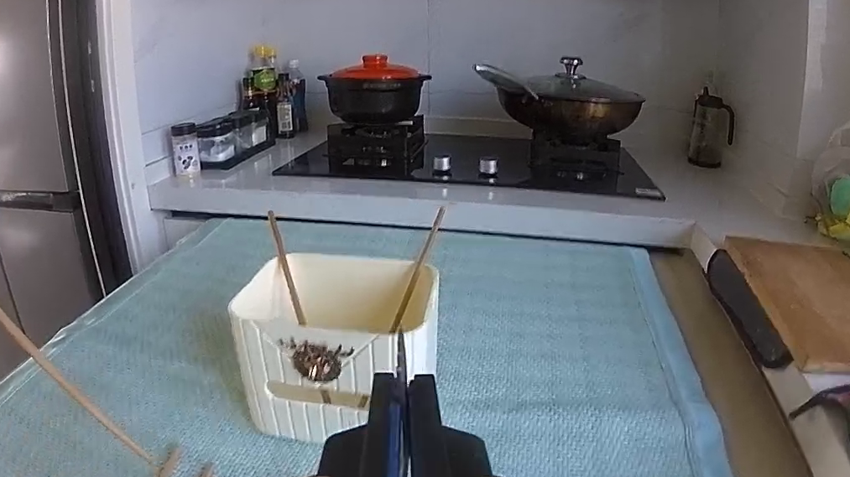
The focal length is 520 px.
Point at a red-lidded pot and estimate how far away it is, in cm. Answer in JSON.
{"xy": [378, 91], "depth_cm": 103.4}
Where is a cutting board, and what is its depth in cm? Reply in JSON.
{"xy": [835, 322], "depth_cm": 40.9}
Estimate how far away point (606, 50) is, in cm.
118.0
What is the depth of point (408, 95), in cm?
106.6
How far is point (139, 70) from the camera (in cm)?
87.8
